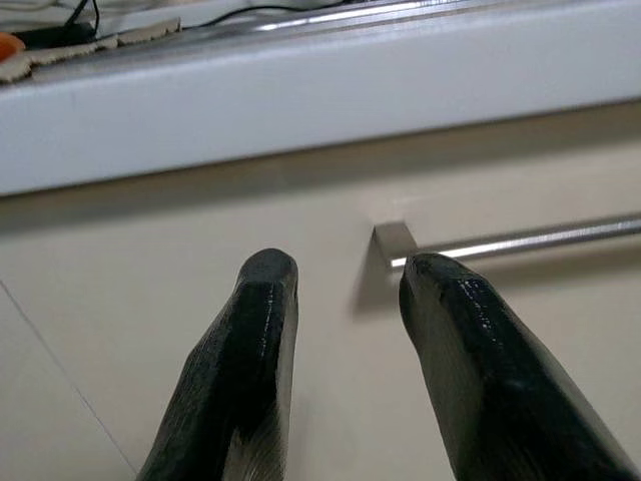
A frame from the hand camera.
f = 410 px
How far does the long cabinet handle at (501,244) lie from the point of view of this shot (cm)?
About 17.6 centimetres.

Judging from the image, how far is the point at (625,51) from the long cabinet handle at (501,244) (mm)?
About 84 millimetres.

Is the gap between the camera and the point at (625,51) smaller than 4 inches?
No.

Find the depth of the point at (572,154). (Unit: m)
About 0.178 metres.

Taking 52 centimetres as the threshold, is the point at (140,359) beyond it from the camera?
No.

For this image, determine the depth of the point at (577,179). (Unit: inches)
About 7.3 inches.

